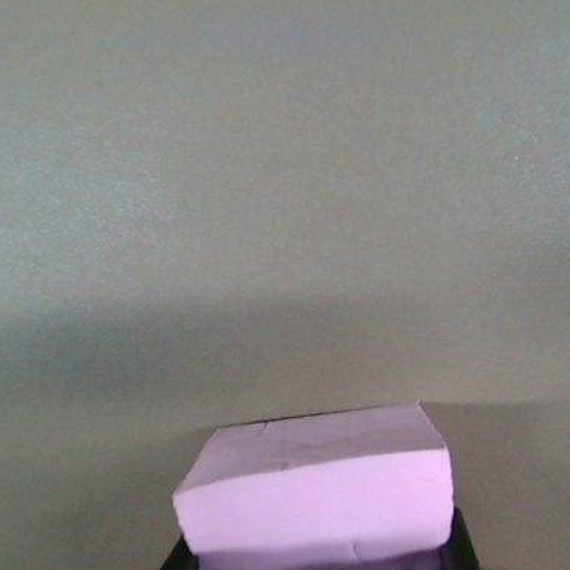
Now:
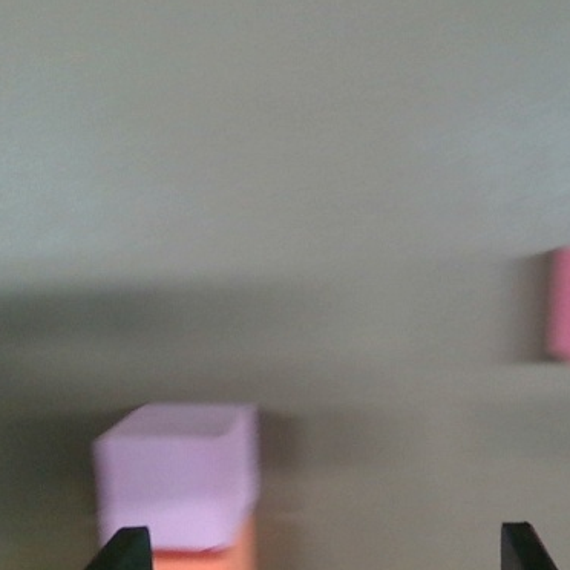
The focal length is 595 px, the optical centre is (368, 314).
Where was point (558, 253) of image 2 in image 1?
out of view
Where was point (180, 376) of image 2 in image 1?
[330, 342]
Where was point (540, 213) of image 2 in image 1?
out of view
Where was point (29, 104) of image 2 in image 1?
out of view
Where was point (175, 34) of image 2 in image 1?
out of view
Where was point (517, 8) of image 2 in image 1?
out of view
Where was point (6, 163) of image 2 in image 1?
out of view
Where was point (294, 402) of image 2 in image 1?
[550, 374]
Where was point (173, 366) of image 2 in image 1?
[318, 325]
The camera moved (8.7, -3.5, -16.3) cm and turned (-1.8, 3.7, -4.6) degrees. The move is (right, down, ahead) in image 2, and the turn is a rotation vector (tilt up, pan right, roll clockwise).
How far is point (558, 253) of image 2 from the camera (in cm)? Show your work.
Match in image 1: out of view, so can't triangulate
Depth ≈ 33.6 cm
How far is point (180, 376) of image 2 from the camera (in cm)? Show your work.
Match in image 1: (330, 342)
Lens distortion: small
With the camera's turn undone = (330, 342) rotated by (1.8, -3.7, 4.6) degrees = (290, 319)
Shift in x = 290 - 180 = 110 px
Pixels from centre = 290 - 368 = -78 px
Depth = (focal length × move right - pixels from centre × move ahead) / shift = (595 × 8.7 - (-78) × (-16.3)) / 110 = (5176.5 - 1271.4) / 110 = 3905.1 / 110 = 35.5 cm
